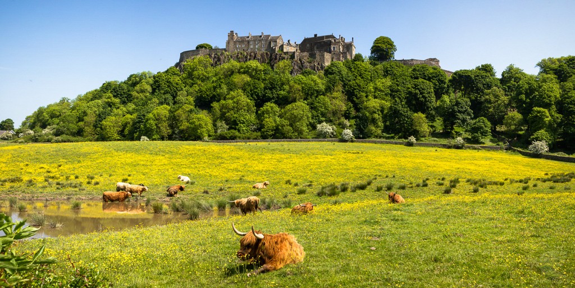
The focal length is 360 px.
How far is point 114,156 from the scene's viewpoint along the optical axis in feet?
139

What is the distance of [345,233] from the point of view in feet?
42.3

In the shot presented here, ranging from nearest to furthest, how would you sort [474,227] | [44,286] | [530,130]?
[44,286]
[474,227]
[530,130]

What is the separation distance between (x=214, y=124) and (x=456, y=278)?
73970 mm

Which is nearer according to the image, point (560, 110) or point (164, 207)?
point (164, 207)

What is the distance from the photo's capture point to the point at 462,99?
250ft

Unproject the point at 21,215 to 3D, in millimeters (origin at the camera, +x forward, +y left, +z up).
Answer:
(19672, 14383, -3835)

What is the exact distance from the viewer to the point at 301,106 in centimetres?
7862

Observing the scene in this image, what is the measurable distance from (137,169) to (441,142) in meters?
52.7

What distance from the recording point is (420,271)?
891 centimetres

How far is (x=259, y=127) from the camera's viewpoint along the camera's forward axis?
79375 mm

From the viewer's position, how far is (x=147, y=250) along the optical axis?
11.2 m

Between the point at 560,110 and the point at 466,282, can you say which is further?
the point at 560,110

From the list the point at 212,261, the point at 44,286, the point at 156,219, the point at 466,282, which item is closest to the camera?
the point at 44,286

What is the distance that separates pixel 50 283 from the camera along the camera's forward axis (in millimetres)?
5402

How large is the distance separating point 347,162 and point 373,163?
9.77 ft

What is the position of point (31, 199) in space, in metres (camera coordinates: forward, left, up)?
(24.36, 17.13, -3.73)

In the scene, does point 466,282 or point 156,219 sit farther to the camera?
point 156,219

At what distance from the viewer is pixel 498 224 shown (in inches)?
517

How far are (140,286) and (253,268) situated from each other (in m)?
2.73

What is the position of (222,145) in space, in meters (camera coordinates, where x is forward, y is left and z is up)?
(52.75, 9.39, -0.28)

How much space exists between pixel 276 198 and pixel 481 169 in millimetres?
25873

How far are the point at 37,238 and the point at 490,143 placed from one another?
69.9 meters
